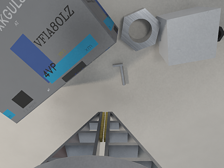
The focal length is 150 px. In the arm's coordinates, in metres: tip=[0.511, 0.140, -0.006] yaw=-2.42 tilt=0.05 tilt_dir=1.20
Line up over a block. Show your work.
Block: pixel (189, 35)
Where the gripper would land: (111, 72)
Error right in the picture ≈ 0.076 m
Error up in the picture ≈ 0.056 m
Picture right, in the arm's axes = (cos(yaw), sin(yaw)) = (cos(-2.42), sin(-2.42)) = (-0.751, -0.661)
Picture up, in the arm's axes = (-sin(yaw), cos(yaw)) = (0.661, -0.751)
Move = error right × picture right + error up × picture up = 0.076 × (-0.751, -0.661) + 0.056 × (0.661, -0.751) = (-0.020, -0.092) m
New position = tip + move = (0.511, 0.140) + (-0.020, -0.092) = (0.491, 0.048) m
Length of the move = √((-0.020)² + (-0.092)²) = 0.094 m
Lined up before the move (within 0.02 m)? 0.094 ≥ 0.02, so no
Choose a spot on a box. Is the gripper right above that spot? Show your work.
Box: pixel (47, 48)
Where the gripper would land: (111, 72)
Error right in the picture ≈ -0.046 m
Error up in the picture ≈ 0.054 m
Picture right, in the arm's axes = (cos(yaw), sin(yaw)) = (cos(-2.42), sin(-2.42)) = (-0.751, -0.661)
Picture up, in the arm's axes = (-sin(yaw), cos(yaw)) = (0.661, -0.751)
Move = error right × picture right + error up × picture up = -0.046 × (-0.751, -0.661) + 0.054 × (0.661, -0.751) = (0.070, -0.010) m
New position = tip + move = (0.511, 0.140) + (0.070, -0.010) = (0.581, 0.130) m
Length of the move = √(0.070² + (-0.010)²) = 0.071 m
Lined up (within 0.02 m)? 0.071 ≥ 0.02, so no
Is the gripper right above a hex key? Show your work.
Hex key: pixel (121, 71)
Where the gripper would land: (111, 72)
Error right in the picture ≈ 0.014 m
Error up in the picture ≈ 0.002 m
Picture right, in the arm's axes = (cos(yaw), sin(yaw)) = (cos(-2.42), sin(-2.42)) = (-0.751, -0.661)
Picture up, in the arm's axes = (-sin(yaw), cos(yaw)) = (0.661, -0.751)
Move = error right × picture right + error up × picture up = 0.014 × (-0.751, -0.661) + 0.002 × (0.661, -0.751) = (-0.009, -0.011) m
New position = tip + move = (0.511, 0.140) + (-0.009, -0.011) = (0.502, 0.129) m
Length of the move = √((-0.009)² + (-0.011)²) = 0.014 m
Lined up (within 0.02 m)? 0.014 < 0.02, so yes
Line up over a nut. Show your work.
Nut: pixel (150, 34)
Where the gripper would land: (111, 72)
Error right in the picture ≈ 0.045 m
Error up in the picture ≈ 0.053 m
Picture right, in the arm's axes = (cos(yaw), sin(yaw)) = (cos(-2.42), sin(-2.42)) = (-0.751, -0.661)
Picture up, in the arm's axes = (-sin(yaw), cos(yaw)) = (0.661, -0.751)
Move = error right × picture right + error up × picture up = 0.045 × (-0.751, -0.661) + 0.053 × (0.661, -0.751) = (0.001, -0.070) m
New position = tip + move = (0.511, 0.140) + (0.001, -0.070) = (0.512, 0.070) m
Length of the move = √(0.001² + (-0.070)²) = 0.070 m
Lined up before the move (within 0.02 m)? 0.070 ≥ 0.02, so no
